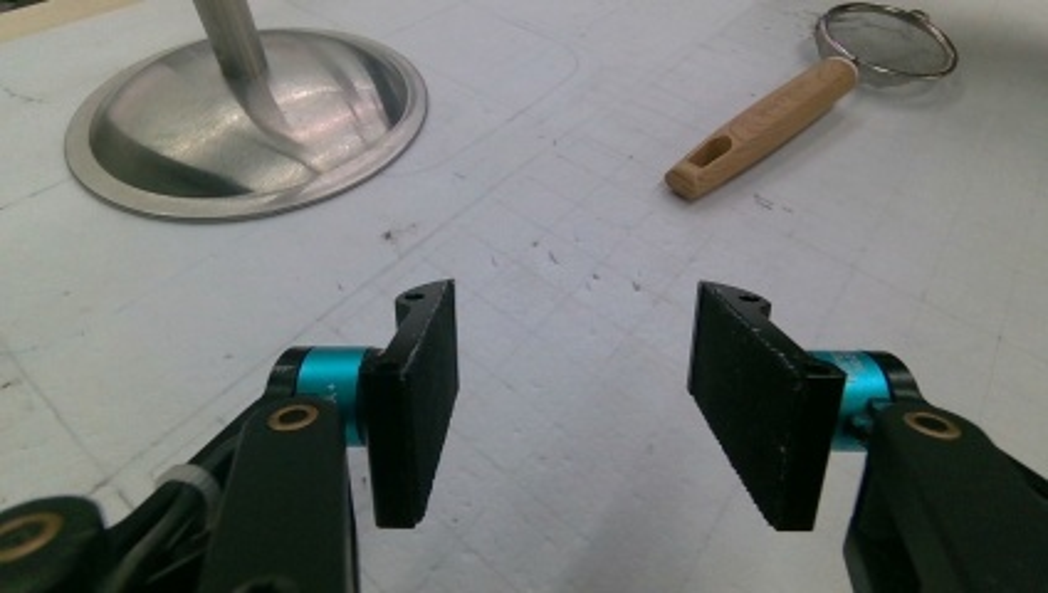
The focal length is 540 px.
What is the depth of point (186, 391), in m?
0.15
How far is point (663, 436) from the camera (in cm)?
14.9
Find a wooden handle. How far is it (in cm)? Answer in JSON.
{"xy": [802, 100], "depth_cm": 23.0}
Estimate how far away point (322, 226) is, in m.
0.20
